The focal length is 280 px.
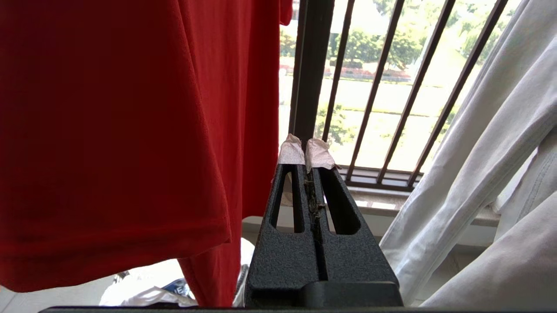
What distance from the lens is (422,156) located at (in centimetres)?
110.2

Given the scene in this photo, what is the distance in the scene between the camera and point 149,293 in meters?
0.80
